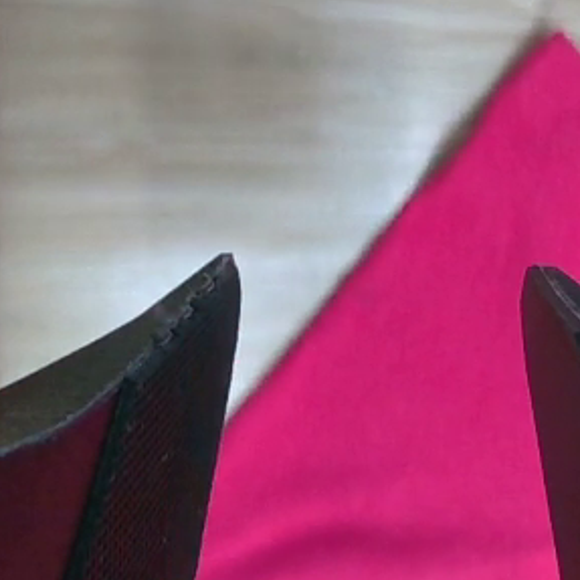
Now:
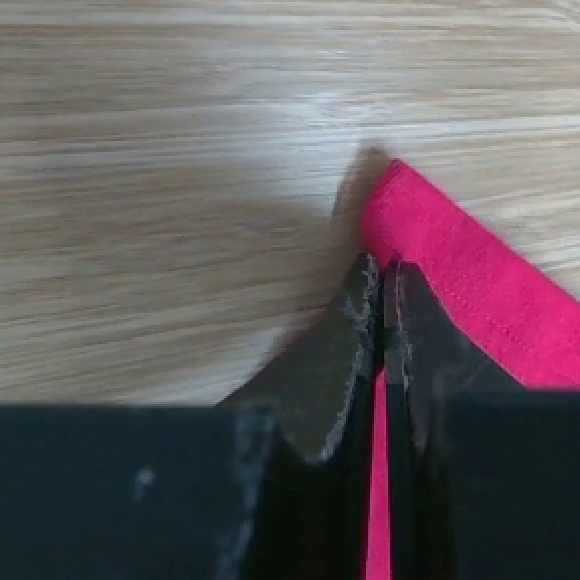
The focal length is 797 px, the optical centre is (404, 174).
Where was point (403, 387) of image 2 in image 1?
on the gripper
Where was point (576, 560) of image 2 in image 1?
on the gripper
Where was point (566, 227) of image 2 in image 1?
out of view
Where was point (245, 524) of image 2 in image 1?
on the gripper
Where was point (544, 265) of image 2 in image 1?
out of view
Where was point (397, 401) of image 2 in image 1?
on the gripper
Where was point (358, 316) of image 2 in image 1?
on the gripper
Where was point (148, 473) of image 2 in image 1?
on the gripper
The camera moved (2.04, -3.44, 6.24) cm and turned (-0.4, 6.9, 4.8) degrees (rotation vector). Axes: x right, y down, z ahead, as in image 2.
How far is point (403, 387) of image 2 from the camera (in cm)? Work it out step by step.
Same point in image 1: it moves with the camera, so can't triangulate
Estimated depth ≈ 8.6 cm
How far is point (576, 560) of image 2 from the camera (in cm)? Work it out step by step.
Same point in image 1: it moves with the camera, so can't triangulate
Estimated depth ≈ 3.0 cm
